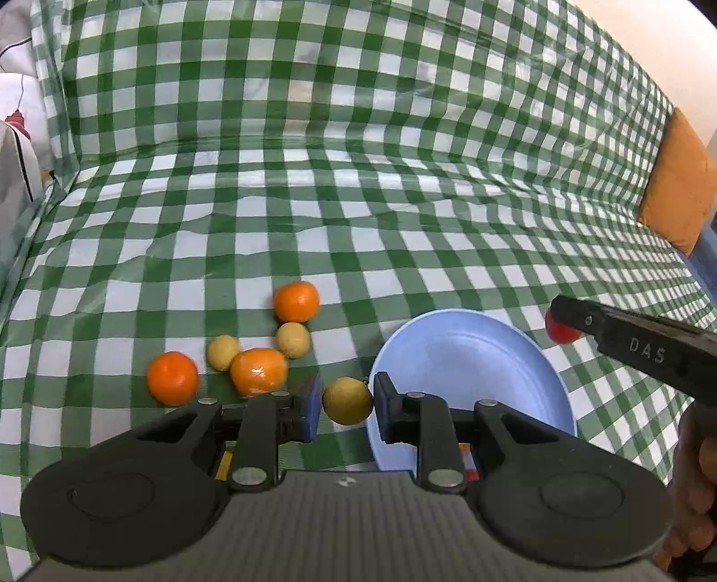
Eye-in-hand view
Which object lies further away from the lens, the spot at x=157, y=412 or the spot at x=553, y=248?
the spot at x=553, y=248
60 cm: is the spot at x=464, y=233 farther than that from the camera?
no
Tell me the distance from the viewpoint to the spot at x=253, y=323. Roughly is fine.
27 cm
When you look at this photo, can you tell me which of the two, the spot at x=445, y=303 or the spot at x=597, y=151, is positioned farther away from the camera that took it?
the spot at x=597, y=151
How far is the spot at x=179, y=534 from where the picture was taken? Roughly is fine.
4 cm
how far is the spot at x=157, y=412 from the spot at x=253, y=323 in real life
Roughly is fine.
11 cm
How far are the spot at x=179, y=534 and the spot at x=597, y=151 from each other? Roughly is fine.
88 cm
